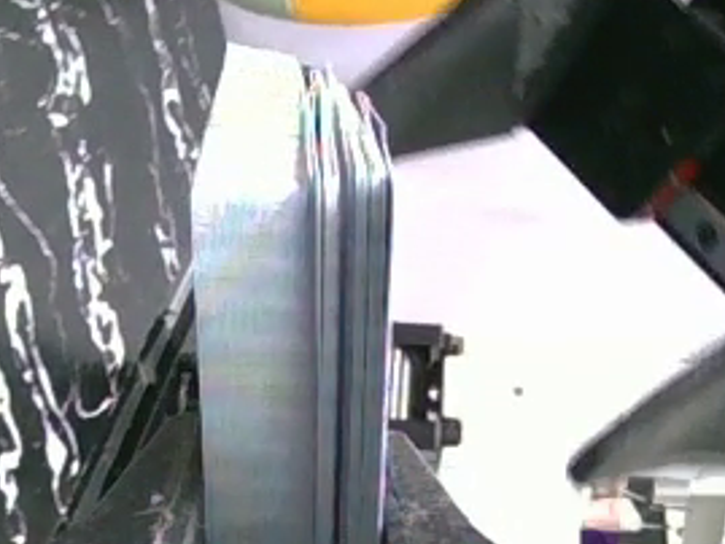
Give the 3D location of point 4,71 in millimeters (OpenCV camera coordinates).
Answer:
(-142, -79, 458)

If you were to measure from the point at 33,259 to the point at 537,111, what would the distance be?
0.849 ft

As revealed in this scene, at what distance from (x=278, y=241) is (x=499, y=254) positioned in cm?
78.9

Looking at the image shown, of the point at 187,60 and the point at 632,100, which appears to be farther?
the point at 187,60

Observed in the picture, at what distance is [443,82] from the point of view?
0.843 feet

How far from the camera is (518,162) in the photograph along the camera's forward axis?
85.2cm

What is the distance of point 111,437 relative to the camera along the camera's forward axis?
55.4 centimetres

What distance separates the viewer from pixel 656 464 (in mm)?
222

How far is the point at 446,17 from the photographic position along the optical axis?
0.806 ft

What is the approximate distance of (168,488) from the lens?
11.8 centimetres

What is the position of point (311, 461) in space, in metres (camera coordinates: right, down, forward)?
(-0.006, 0.020, 0.123)

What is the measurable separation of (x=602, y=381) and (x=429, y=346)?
0.097 metres

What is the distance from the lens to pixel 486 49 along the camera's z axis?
0.845 ft

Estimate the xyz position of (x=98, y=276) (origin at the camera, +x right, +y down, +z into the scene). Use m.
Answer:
(-0.124, 0.002, 0.542)

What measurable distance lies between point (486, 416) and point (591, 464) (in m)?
0.364

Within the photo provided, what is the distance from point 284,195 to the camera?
0.378 feet

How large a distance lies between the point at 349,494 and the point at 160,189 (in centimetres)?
52.3

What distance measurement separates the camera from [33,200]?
1.567 feet
